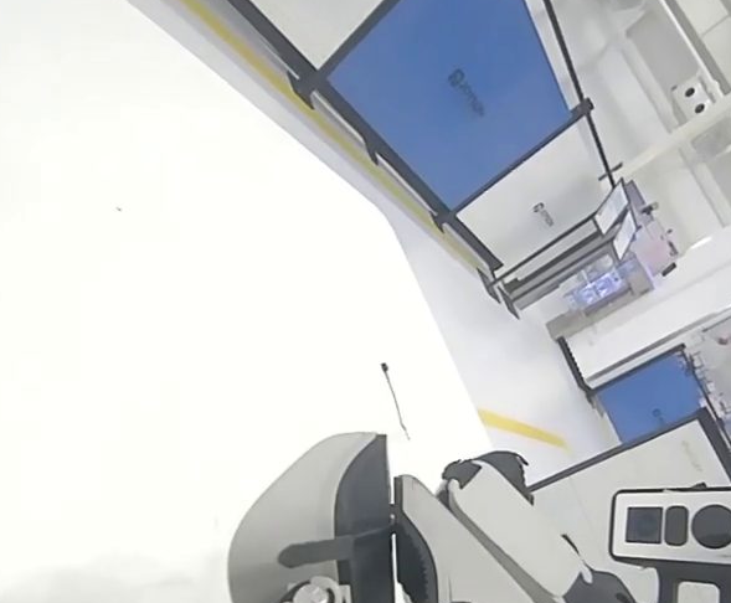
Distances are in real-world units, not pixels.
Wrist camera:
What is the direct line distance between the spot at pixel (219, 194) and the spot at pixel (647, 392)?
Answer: 166 in
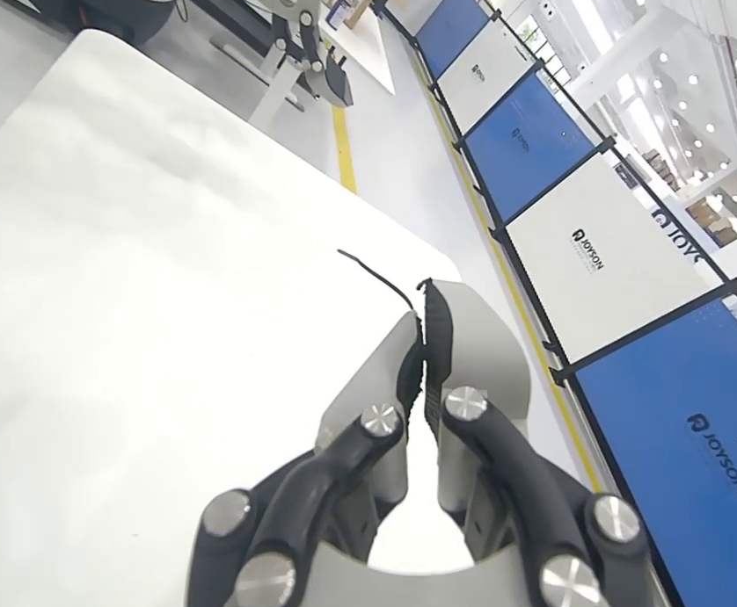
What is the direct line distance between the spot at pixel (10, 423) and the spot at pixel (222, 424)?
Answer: 4 in
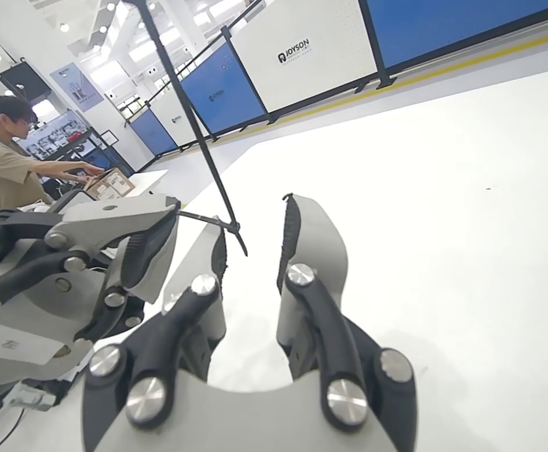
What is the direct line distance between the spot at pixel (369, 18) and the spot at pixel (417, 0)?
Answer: 13 in
